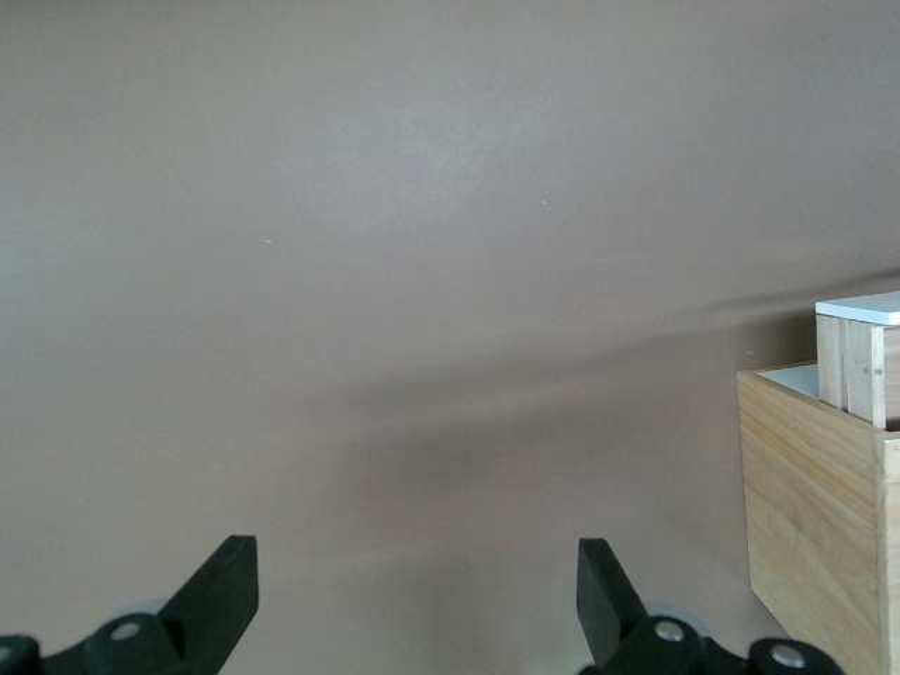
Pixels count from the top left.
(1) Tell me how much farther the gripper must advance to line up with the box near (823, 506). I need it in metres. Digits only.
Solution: 0.280
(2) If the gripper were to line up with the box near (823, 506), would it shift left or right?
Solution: right
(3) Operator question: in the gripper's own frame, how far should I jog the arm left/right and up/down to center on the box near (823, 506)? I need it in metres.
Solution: 0.318 right, then 0.099 down
